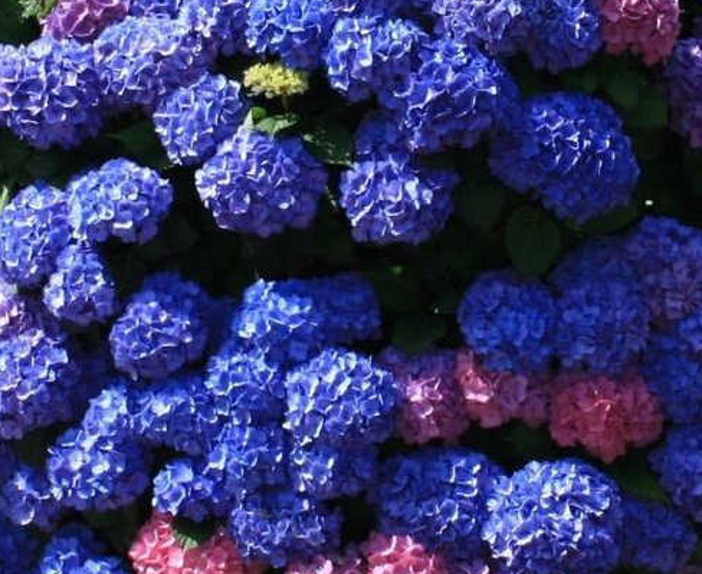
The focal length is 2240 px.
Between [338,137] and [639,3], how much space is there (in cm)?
67

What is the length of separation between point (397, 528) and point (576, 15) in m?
1.07

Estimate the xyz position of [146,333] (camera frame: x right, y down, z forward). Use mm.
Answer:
(-398, 89, 4382)

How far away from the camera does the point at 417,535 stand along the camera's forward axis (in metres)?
4.32

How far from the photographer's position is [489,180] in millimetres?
4439

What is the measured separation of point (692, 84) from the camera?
460cm

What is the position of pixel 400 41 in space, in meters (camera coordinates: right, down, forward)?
(0.10, -0.48, 4.33)

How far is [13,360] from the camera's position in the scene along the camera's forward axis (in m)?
4.48

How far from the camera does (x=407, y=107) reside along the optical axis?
4.32 meters

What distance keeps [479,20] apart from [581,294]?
0.57m

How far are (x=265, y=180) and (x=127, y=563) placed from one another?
0.84 meters

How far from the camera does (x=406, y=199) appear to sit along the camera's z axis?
4.30m

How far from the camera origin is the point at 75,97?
4513 millimetres

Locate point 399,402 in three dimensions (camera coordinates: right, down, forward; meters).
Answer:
(0.09, 0.22, 4.34)

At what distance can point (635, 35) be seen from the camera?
4.52m

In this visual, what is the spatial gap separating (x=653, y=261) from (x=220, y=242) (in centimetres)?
89

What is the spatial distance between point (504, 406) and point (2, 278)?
1.07 meters

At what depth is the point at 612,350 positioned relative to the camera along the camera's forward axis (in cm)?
435
